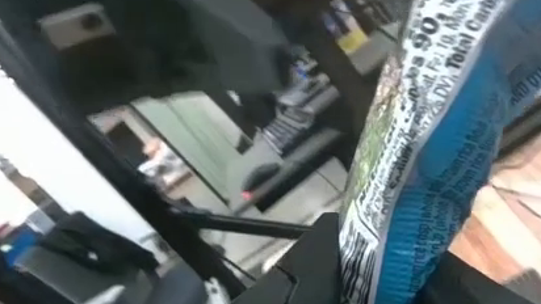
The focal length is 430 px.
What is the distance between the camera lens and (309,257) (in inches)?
3.05

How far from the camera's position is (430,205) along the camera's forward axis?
70 millimetres

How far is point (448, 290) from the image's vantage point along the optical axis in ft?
0.209

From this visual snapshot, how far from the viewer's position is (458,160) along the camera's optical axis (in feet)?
0.223

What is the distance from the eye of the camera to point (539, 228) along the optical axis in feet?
1.515

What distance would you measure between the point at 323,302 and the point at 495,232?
20.88 inches

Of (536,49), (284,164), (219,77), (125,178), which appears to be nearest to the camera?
(536,49)

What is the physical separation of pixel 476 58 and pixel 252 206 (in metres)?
1.110

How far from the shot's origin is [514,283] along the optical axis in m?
0.427

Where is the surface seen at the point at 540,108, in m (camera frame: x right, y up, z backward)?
(0.437, 0.072, -0.646)

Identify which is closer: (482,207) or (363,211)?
(363,211)

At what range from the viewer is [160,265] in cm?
254.3

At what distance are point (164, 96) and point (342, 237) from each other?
98mm

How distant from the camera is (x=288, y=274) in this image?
2.80 inches

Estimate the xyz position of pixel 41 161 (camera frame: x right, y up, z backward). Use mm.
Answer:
(-2026, -90, -4022)

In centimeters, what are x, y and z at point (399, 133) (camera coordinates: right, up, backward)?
(2.2, 0.3, -7.0)

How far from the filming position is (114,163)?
666 mm

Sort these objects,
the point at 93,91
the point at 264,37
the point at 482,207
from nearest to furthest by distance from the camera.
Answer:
the point at 264,37 → the point at 93,91 → the point at 482,207

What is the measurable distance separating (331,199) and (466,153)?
1099mm

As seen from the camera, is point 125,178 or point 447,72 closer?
point 447,72

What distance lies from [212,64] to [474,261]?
1.563 feet

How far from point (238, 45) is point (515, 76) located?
72mm

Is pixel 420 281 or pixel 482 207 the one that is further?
pixel 482 207
